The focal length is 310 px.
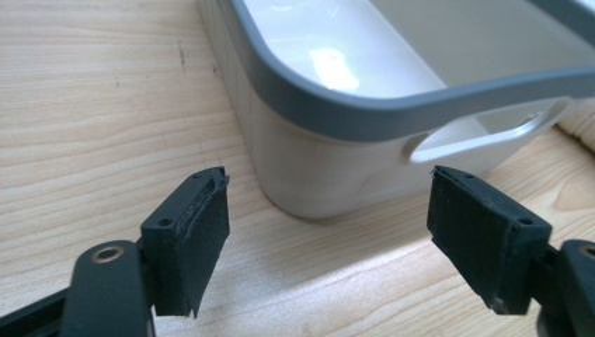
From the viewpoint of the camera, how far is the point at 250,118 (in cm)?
15.0

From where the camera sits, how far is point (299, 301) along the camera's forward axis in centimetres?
13.7

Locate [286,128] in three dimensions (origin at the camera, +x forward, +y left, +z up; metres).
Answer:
(0.106, 0.004, 0.014)

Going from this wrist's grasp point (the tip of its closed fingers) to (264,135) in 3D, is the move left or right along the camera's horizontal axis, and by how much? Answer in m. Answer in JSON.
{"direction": "left", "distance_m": 0.023}

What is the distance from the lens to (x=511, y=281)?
0.07 meters

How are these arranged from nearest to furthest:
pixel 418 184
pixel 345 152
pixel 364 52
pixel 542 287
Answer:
1. pixel 542 287
2. pixel 345 152
3. pixel 418 184
4. pixel 364 52

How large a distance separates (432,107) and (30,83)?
0.741 ft

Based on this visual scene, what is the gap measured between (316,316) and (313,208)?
0.05m

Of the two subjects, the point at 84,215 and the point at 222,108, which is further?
the point at 222,108

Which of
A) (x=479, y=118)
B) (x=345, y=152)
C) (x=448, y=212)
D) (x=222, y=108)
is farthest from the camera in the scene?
(x=479, y=118)

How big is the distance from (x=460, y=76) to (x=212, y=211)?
23.0 cm

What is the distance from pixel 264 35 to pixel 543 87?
0.649 feet

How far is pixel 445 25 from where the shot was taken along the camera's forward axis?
0.790 feet

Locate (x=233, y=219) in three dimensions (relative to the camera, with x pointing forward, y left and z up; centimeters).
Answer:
(15.5, 3.3, -2.6)

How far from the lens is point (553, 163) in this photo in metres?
0.22

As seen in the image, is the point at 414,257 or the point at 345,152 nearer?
the point at 345,152

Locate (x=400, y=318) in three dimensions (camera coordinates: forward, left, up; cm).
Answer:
(14.0, -4.8, -6.9)

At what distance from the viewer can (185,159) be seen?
17.1cm

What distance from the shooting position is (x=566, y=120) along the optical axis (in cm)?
23.2

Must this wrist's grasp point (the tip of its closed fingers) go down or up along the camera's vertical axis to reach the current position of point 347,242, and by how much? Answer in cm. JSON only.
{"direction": "down", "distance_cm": 3.1}

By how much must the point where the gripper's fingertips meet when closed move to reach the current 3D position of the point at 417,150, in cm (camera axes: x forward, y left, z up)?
(1.7, -4.2, 1.5)

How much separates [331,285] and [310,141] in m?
0.08

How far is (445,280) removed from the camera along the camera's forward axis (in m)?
0.15

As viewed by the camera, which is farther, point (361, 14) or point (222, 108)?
point (361, 14)

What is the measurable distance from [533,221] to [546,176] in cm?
19.2

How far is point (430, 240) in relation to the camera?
166 mm

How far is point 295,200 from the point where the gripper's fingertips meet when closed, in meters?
0.04
